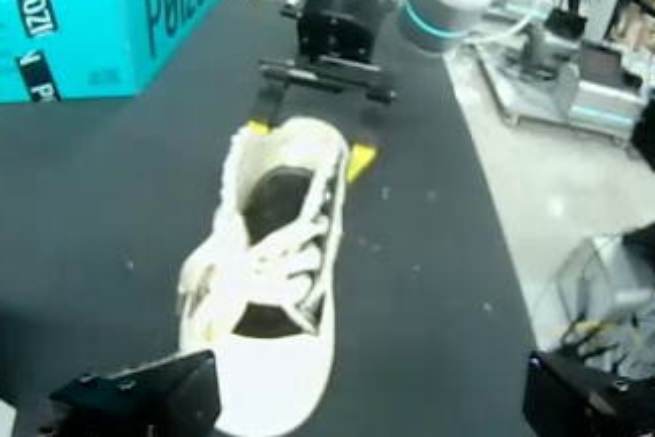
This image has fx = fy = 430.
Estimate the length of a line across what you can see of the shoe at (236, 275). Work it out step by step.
Actual span ≈ 9.1 cm
Edges: (182, 271), (331, 282)
Span in the image = √((331 − 182)² + (282 − 271)²) = 149 px
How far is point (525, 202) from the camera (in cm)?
159.5
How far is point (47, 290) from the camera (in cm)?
26.1
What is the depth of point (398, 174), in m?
0.423
